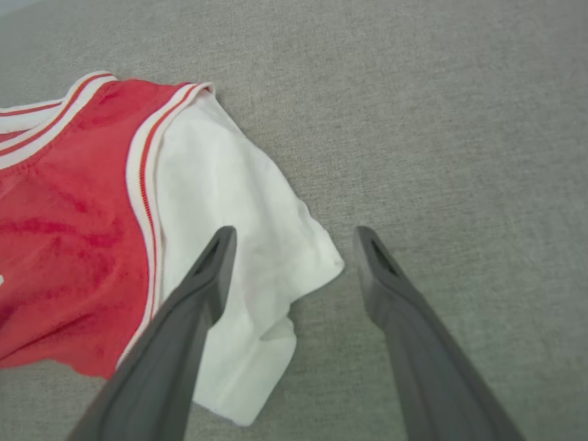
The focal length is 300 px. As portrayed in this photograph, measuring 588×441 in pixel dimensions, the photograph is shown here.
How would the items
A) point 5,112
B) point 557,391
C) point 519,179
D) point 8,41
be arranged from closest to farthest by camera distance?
point 557,391 < point 519,179 < point 5,112 < point 8,41

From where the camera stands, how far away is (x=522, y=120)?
14.7cm

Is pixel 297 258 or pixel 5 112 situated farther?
pixel 5 112

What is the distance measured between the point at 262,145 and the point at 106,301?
0.11m

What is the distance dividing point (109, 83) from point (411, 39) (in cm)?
18.5

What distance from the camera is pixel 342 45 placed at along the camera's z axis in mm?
181

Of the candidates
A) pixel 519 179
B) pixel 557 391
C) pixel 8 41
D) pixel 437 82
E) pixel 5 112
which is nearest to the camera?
pixel 557 391

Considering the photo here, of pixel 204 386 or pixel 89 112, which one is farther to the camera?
pixel 89 112

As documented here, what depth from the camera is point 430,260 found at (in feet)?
0.44

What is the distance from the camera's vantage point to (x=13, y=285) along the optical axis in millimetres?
138

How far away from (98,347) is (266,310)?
8.2cm

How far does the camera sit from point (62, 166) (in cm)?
16.4

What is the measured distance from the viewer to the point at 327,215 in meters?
0.15

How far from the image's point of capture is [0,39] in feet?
0.89

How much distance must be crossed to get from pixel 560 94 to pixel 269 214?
160 mm

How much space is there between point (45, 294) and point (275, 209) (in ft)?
0.39

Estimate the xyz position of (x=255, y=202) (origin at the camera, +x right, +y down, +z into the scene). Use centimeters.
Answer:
(-1.7, -0.8, 13.4)

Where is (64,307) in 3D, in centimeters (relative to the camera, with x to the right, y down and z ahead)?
(-11.0, 4.1, 13.9)

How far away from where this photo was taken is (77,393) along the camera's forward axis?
14.5cm

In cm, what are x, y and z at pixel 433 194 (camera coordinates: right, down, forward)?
(6.6, -1.2, 14.2)

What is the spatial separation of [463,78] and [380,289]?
0.14 m

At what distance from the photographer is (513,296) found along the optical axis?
4.91 inches

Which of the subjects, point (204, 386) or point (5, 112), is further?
point (5, 112)
